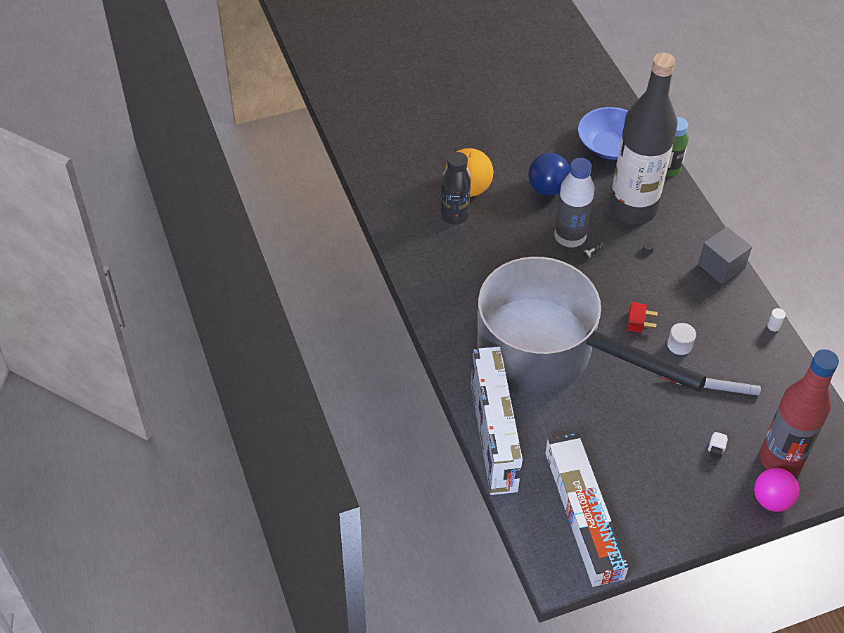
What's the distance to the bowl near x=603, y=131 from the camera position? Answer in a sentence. Looking through the camera, the bowl near x=603, y=131 is about 2.12 m away.
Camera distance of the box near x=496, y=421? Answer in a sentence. The box near x=496, y=421 lies at roughly 1.67 m from the camera.
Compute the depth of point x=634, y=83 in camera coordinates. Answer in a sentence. From the viewpoint of this photo, point x=634, y=83 is 3.19 m away.
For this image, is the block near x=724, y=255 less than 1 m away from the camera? no
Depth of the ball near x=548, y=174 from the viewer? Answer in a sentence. The ball near x=548, y=174 lies at roughly 1.98 m from the camera.
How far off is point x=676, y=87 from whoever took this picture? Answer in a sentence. The estimated depth of point x=676, y=87 from the camera is 3.18 m.
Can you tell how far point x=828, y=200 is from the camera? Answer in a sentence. Along the camera's viewing axis, point x=828, y=200 is 2.96 m out.
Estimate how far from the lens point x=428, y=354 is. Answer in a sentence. From the look of it, point x=428, y=354 is 1.84 m from the camera.
